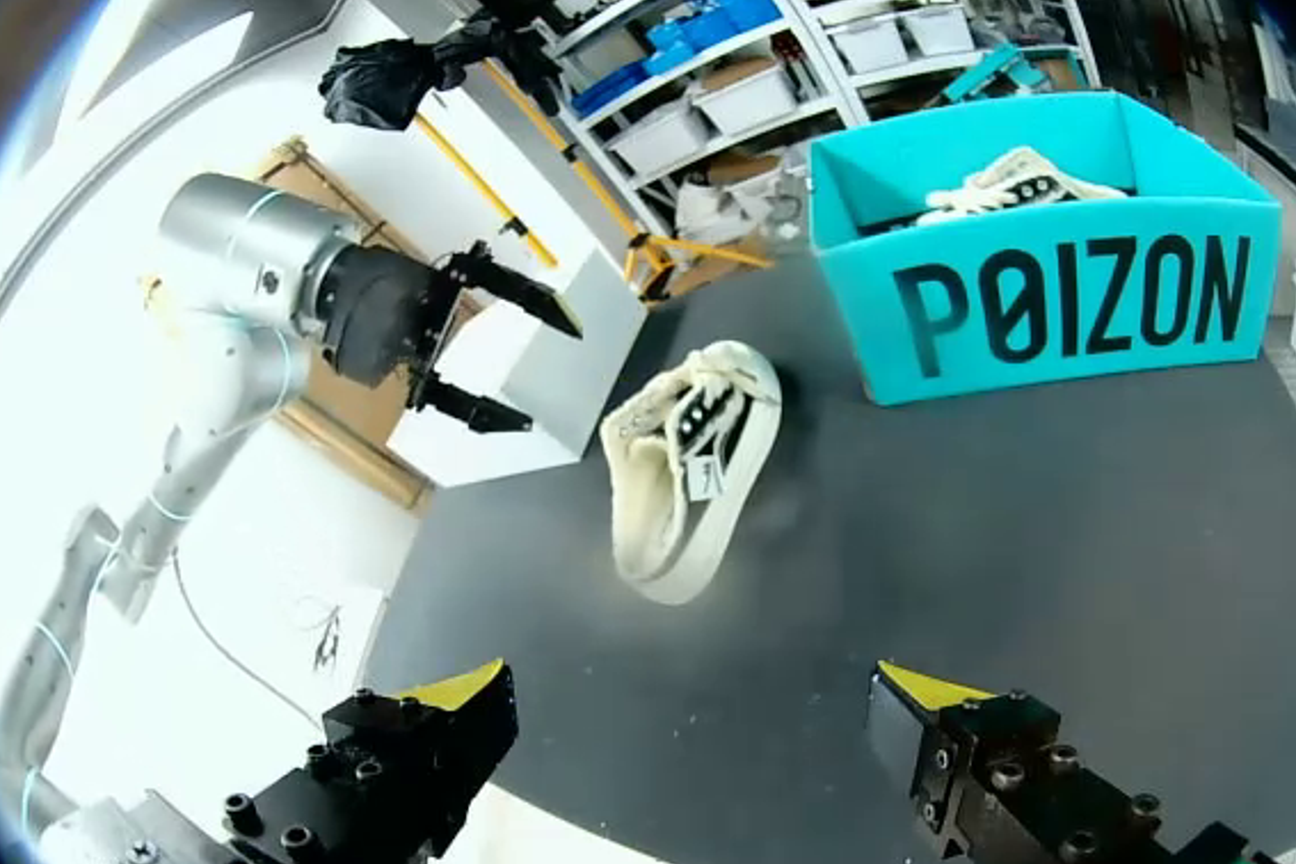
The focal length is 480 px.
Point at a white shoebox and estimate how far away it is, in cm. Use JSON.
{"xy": [558, 378], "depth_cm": 56.1}
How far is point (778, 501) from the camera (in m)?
0.394
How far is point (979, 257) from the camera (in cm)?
24.0
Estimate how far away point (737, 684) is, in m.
0.326
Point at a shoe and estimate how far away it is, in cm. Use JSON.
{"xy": [689, 442], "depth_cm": 37.8}
